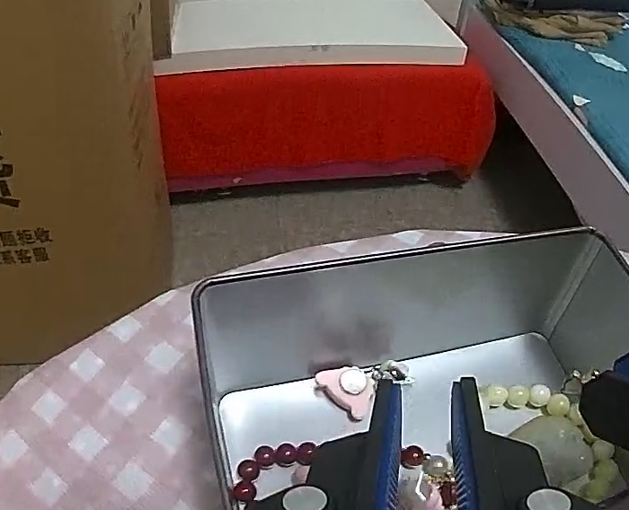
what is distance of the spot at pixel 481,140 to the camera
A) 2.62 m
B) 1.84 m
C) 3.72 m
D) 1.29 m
D)
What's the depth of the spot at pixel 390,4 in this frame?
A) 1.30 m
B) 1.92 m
A)
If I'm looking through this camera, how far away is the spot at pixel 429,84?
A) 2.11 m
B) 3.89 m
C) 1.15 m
C)
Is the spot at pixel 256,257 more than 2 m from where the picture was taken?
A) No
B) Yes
A)
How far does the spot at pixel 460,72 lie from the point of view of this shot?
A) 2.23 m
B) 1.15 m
B)
